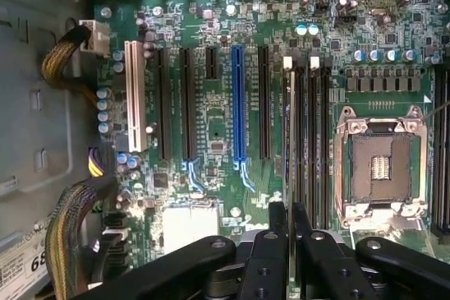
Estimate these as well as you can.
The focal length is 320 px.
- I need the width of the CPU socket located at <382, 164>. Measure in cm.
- Just about 7.7 centimeters.
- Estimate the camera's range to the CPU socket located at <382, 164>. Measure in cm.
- It's roughly 26.6 centimeters from the lens.
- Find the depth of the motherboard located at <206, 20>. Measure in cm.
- Close to 25.9 centimeters.
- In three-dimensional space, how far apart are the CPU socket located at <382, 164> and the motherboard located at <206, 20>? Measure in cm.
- That's roughly 18.5 centimeters.
